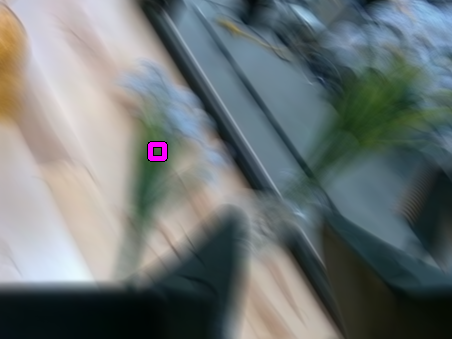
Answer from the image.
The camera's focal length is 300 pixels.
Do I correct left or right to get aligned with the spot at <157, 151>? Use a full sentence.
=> The lateral correction needed for the spot at <157, 151> is to the left.
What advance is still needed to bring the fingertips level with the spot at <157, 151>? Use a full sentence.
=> Measured along the approach axis, the fingertips are short of the spot at <157, 151> by 239 mm.
